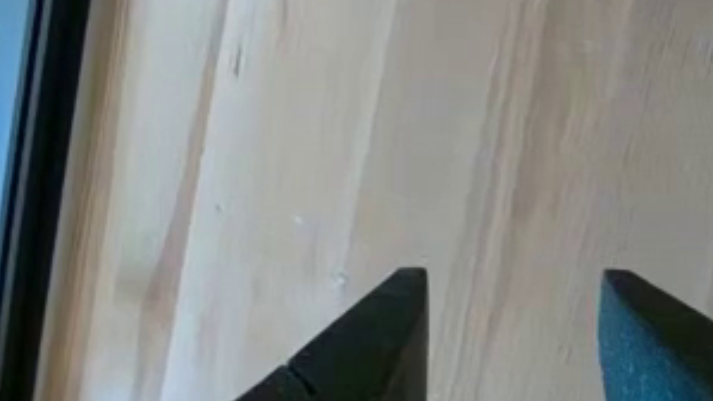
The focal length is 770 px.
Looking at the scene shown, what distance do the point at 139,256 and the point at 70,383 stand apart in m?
0.09

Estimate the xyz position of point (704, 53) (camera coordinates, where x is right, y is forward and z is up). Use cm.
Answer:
(10.6, 22.2, 4.4)

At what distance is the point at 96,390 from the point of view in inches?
15.94

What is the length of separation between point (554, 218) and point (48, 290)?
28.7cm

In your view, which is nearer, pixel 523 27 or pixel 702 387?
pixel 702 387

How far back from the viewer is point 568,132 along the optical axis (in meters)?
0.25

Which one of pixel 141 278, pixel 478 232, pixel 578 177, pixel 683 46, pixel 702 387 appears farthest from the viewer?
pixel 141 278

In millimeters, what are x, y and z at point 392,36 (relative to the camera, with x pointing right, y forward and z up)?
(14, 291, 62)

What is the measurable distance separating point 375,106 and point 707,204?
128 mm

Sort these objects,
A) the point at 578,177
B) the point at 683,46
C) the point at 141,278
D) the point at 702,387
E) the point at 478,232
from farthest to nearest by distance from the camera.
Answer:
the point at 141,278 → the point at 478,232 → the point at 578,177 → the point at 683,46 → the point at 702,387

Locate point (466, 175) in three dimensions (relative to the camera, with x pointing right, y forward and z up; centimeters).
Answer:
(4.0, 27.4, 0.9)

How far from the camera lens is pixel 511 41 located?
261mm

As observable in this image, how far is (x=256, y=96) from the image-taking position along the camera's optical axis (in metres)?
0.34

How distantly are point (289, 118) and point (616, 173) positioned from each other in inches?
5.52

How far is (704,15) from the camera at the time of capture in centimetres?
22.1

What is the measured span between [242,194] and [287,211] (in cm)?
2.7

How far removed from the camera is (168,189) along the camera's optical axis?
37.0 cm

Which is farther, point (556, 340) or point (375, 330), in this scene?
point (556, 340)

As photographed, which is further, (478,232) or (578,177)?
(478,232)

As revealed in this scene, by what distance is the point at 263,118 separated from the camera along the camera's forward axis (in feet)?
1.09

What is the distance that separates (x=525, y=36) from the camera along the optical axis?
257mm

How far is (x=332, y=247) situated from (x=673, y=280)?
5.30 inches

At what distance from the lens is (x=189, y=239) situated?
14.25 inches
